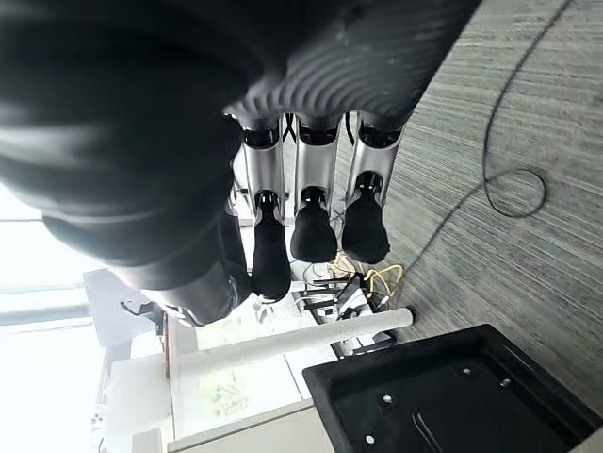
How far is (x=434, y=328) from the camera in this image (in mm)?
861

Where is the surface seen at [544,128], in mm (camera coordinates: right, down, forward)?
(526, -230, 605)

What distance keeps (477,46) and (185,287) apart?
0.96 m

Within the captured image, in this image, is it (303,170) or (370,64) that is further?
(303,170)

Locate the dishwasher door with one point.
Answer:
(452, 387)

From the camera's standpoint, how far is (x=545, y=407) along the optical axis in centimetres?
55.3

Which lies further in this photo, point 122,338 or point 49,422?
point 49,422

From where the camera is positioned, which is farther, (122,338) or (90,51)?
(122,338)

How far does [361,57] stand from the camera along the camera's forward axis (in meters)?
0.06

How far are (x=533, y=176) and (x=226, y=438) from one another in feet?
2.55

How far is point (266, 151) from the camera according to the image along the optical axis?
4.71 inches

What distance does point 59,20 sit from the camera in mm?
39

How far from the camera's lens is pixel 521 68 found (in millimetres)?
640

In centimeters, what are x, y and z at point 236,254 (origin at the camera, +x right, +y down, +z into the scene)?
(-2.1, 0.6, 12.3)

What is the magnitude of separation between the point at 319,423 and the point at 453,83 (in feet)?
2.88

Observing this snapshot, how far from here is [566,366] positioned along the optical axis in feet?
1.88

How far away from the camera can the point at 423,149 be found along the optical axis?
0.88 m

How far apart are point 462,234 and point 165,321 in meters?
0.79
